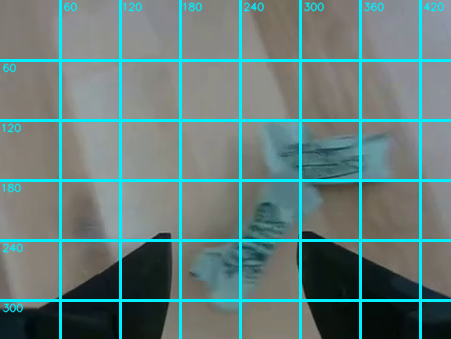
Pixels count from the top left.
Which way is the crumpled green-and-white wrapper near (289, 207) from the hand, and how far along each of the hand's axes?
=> 2 cm right, then 1 cm up, then 2 cm forward.
